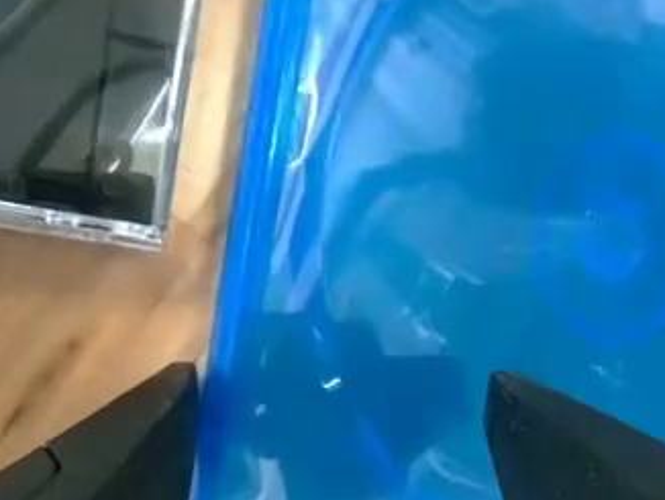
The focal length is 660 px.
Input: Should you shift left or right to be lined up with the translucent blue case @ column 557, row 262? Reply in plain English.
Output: right
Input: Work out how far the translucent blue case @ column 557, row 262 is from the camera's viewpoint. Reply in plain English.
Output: 5in, roughly.
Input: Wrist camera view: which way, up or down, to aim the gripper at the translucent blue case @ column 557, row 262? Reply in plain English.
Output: I'd say up.
